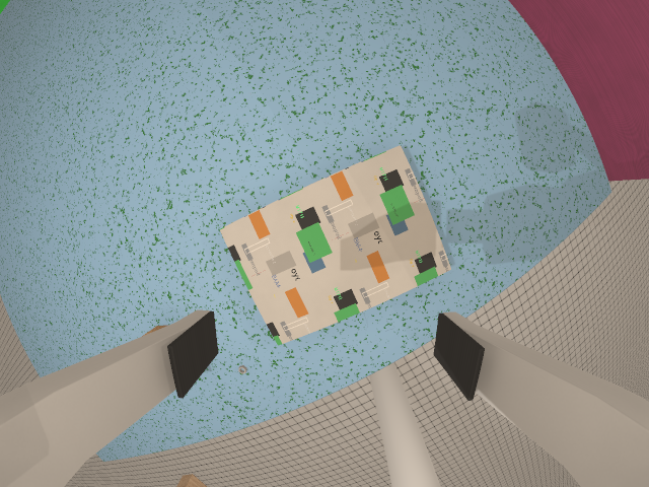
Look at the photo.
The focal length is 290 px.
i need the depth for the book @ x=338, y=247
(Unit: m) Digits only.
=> 0.290
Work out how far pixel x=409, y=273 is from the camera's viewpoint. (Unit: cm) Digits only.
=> 29.1
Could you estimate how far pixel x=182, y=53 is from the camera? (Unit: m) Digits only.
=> 0.290
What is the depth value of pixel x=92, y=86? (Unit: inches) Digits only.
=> 11.6
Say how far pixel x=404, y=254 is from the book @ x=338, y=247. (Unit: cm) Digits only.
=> 6.9
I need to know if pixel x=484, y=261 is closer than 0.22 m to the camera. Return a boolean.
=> false
